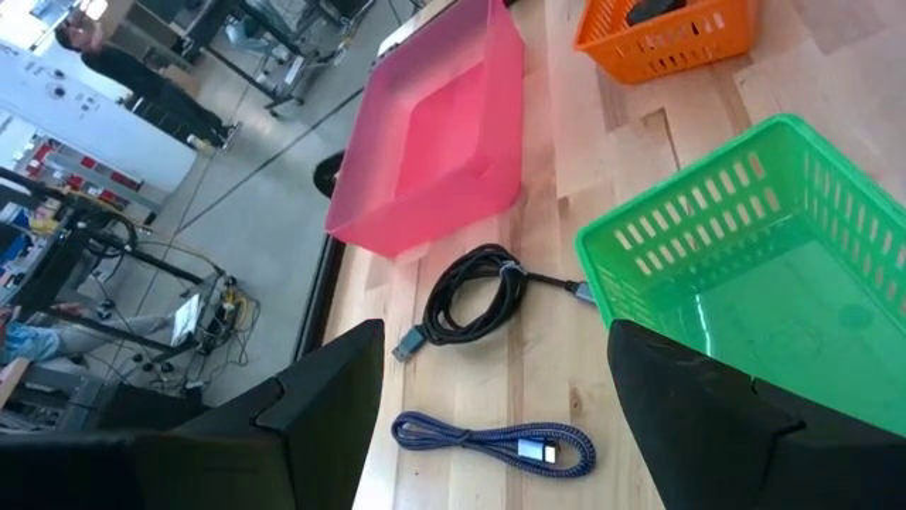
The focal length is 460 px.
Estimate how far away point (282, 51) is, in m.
3.924
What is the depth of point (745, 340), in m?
0.221
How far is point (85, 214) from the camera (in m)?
2.396
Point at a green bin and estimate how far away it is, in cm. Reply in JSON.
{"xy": [746, 259], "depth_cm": 23.7}
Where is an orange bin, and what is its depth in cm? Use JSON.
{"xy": [700, 34], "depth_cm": 29.2}
